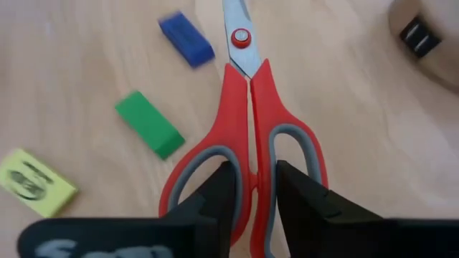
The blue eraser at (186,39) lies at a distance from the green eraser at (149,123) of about 72 millimetres.
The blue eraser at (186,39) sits 174 millimetres from the camera.
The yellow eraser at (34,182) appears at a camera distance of 126 millimetres.
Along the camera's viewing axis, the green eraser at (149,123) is 146 millimetres out.
